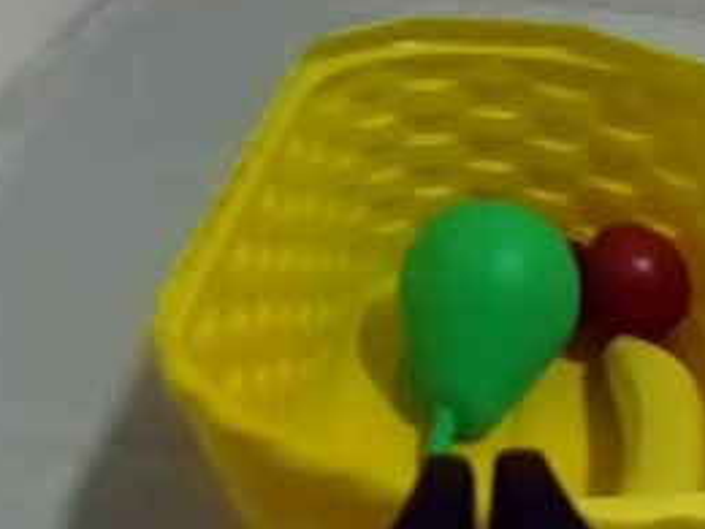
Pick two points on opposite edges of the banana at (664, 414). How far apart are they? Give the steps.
True size ≈ 3.0 cm
Edges: (617, 417), (703, 412)
Apparent size = √((703 - 617)² + (417 - 412)²) = 86 px
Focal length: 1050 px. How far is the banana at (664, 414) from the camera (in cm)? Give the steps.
Depth = focal length · true size / apparent size = 1050 · 3.0 / 86 = 36.6 cm
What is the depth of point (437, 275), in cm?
34.8
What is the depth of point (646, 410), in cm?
34.6
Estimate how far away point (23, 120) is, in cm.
53.4
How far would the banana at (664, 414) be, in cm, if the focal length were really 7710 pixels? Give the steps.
Depth = focal length · true size / apparent size = 7710 · 3.0 / 86 = 269.0 cm
